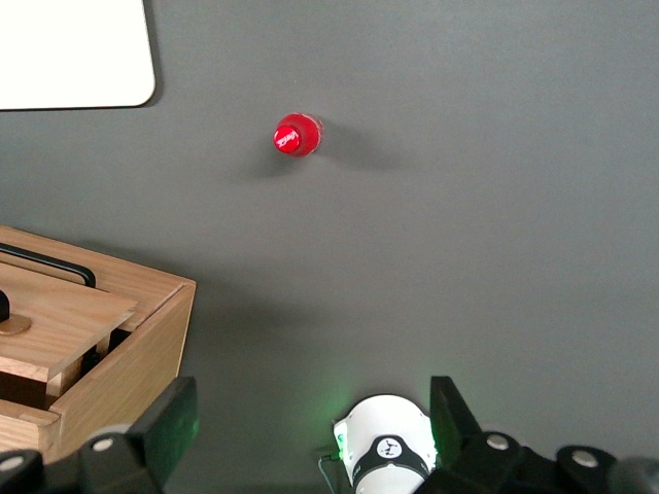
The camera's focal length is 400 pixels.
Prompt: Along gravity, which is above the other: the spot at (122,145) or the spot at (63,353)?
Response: The spot at (63,353).

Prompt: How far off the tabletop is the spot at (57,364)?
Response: 0.271 m.

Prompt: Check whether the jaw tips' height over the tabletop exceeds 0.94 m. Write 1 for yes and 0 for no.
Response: 0.

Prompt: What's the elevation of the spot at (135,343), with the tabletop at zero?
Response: 0.179 m.

